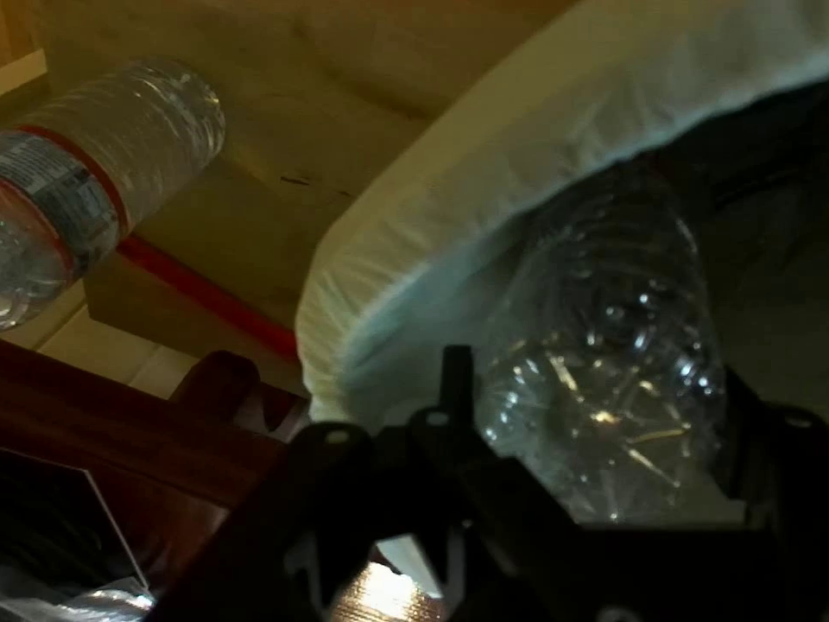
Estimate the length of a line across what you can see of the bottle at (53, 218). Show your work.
Actual span ≈ 6.3 cm
Edges: (7, 129), (83, 274)
Apparent span = √((83 - 7)² + (274 - 129)²) = 164 px
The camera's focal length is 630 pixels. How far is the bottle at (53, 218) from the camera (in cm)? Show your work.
Depth = focal length · actual span / apparent span = 630 · 6.3 / 164 = 24.2 cm
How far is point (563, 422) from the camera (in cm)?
14.1
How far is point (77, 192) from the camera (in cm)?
25.5
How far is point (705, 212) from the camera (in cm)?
26.9
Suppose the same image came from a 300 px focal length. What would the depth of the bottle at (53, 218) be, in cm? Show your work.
Depth = focal length · actual span / apparent span = 300 · 6.3 / 164 = 11.5 cm
